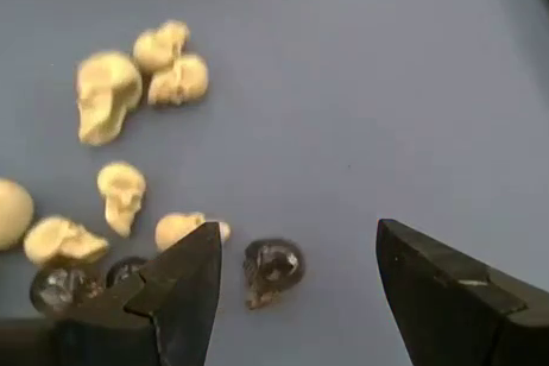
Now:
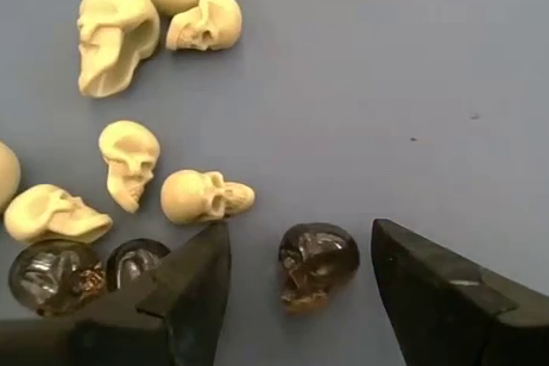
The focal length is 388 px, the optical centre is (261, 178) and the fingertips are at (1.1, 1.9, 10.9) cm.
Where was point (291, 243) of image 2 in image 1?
[252, 254]
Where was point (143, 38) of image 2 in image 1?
[129, 95]
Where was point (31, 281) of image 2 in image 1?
[49, 294]
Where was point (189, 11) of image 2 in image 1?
[166, 72]
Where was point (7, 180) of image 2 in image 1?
[25, 215]
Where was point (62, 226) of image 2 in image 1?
[70, 250]
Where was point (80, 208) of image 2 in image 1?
[83, 235]
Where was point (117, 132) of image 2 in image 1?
[111, 172]
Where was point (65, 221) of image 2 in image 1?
[73, 246]
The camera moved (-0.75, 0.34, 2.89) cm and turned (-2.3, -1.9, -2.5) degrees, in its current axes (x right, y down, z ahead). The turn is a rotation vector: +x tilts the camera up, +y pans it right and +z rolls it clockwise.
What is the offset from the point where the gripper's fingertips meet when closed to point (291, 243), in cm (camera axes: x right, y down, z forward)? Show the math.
Match in image 1: (252, 254)
Lens distortion: small
With the camera's turn undone = (252, 254) rotated by (2.3, 1.9, 2.5) degrees = (262, 238)
Shift in x = 262 - 291 = -29 px
Pixels from centre = 262 - 261 = 1 px
Depth = (focal length · move right - pixels from centre · move ahead) / shift = (388 · (-0.75) - 1 · 2.89) / (-29) = (-291 - 2.89) / (-29) = -293.89 / (-29) = 10.1 cm
Right of the camera = (x - centre x) · depth / focal length = (291 - 261) · 10.1 / 388 = 0.8 cm
Down from the camera = (y - centre y) · depth / focal length = (243 - 178) · 10.1 / 388 = 1.7 cm
From the fingertips = (right, down, depth) - fingertips = (0.8, 1.7, 10.1) - (1.1, 1.9, 10.9) = (-0.3, -0.2, -0.8) cm
Between the fingers? yes
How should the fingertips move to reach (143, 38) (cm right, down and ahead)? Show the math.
Match in image 1: (129, 95)
Lens distortion: small
With the camera's turn undone = (129, 95) rotated by (2.3, 1.9, 2.5) degrees = (146, 74)
Shift in y = 74 - 38 = 36 px
Pixels from centre = 74 - 178 = -104 px
Depth = (focal length · move down - pixels from centre · move ahead) / shift = (388 · 0.34 - (-104) · 2.89) / 36 = (131.92 - (-300.56)) / 36 = 432.48 / 36 = 12.0 cm
Right of the camera = (x - centre x) · depth / focal length = (143 - 261) · 12.0 / 388 = -3.6 cm
Down from the camera = (y - centre y) · depth / focal length = (38 - 178) · 12.0 / 388 = -4.3 cm
From the fingertips = (right, down, depth) - fingertips = (-3.6, -4.3, 12.0) - (1.1, 1.9, 10.9) = (-4.7, -6.2, 1.1) cm
Between the fingers? no
